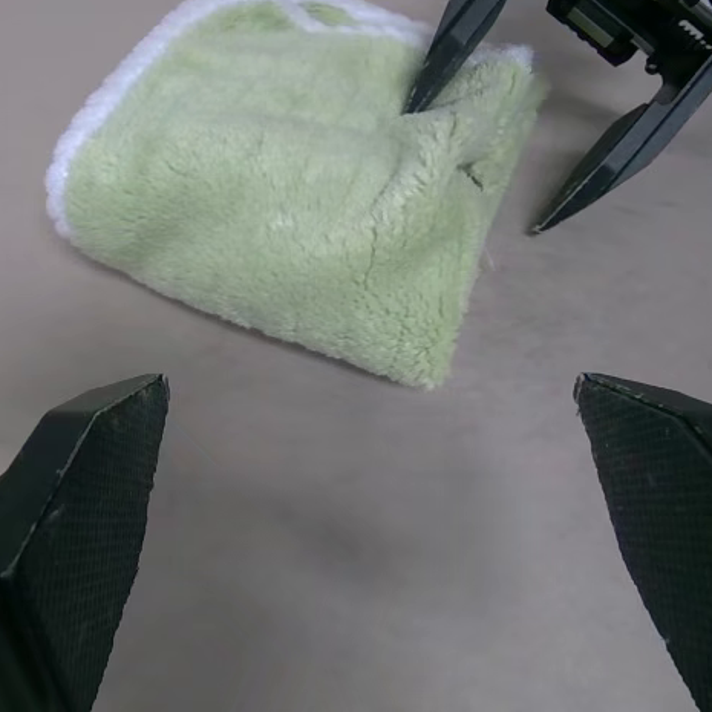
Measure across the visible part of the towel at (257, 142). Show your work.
Real span ≈ 12.7 cm
Endpoints: (98, 87), (490, 224)
Span in pixels = √((490 − 98)² + (224 − 87)²) = 415 px
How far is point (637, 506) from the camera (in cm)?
8.3
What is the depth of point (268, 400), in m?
0.15
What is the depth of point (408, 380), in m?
0.16
